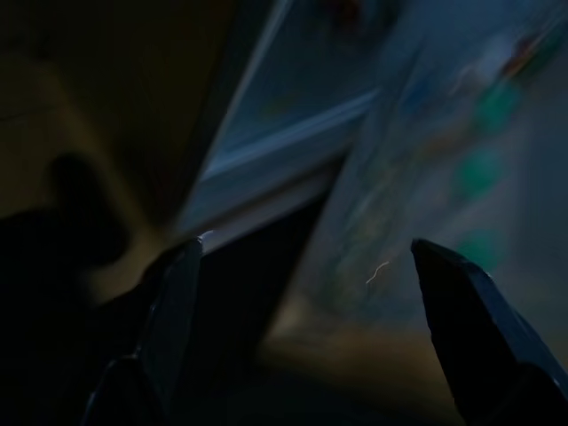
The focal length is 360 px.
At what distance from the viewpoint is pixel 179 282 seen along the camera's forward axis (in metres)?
0.089

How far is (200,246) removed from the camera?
114 millimetres

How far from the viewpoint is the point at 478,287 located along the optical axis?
0.078 metres

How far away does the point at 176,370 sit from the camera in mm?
84

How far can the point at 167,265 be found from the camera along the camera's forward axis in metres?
0.088

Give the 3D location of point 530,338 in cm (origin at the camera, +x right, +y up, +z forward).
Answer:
(4.5, -2.4, 6.6)

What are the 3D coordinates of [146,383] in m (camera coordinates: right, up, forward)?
(-0.027, -0.033, 0.068)

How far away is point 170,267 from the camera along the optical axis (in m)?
0.087

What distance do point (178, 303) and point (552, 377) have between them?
76 mm

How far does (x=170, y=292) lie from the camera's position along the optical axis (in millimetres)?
82

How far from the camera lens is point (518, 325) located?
6.9 cm

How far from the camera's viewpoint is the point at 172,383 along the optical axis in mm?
81

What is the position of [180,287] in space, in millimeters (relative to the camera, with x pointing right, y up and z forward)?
(-26, -19, 89)
